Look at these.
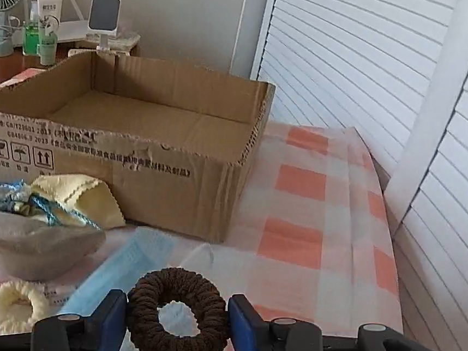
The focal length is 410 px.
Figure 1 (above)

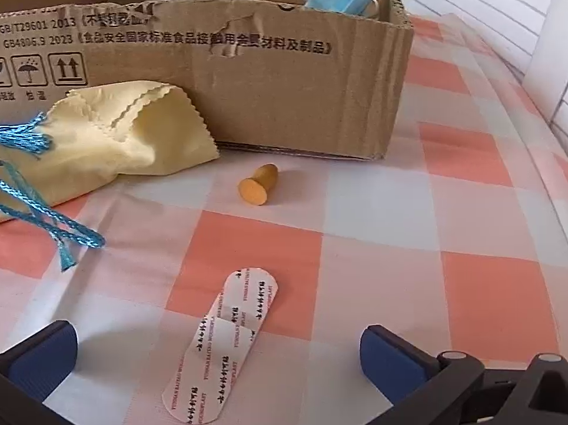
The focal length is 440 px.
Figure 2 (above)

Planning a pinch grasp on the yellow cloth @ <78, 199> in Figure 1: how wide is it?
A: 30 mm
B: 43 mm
A
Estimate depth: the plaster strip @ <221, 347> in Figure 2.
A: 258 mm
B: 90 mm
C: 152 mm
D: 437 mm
C
